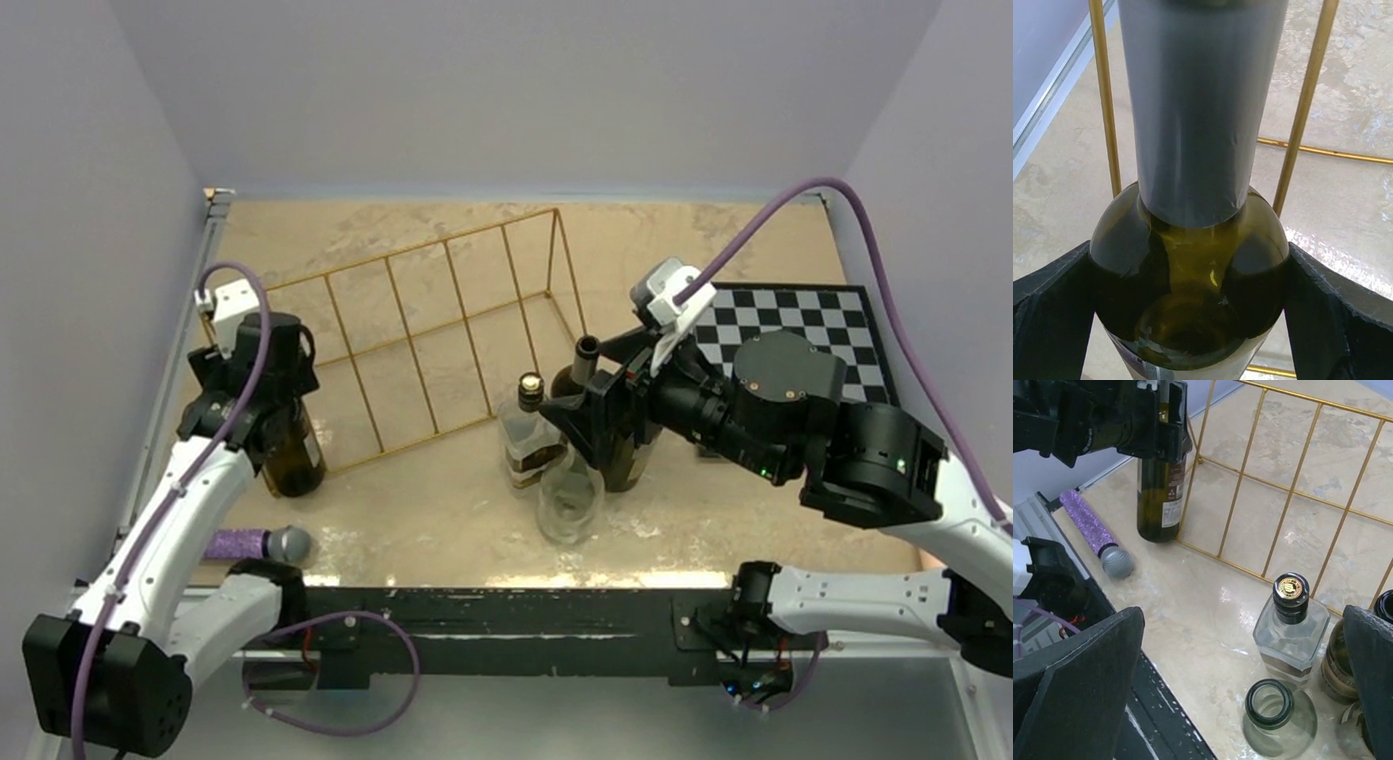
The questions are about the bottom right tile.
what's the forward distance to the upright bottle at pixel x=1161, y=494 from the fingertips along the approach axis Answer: 38.1 centimetres
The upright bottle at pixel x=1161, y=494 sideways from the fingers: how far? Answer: 12.7 centimetres to the left
